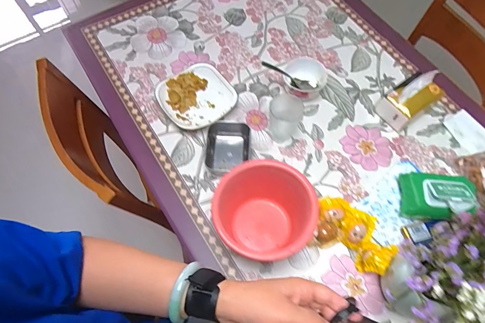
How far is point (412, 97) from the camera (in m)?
0.736
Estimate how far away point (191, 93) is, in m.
0.790
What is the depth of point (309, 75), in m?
0.802
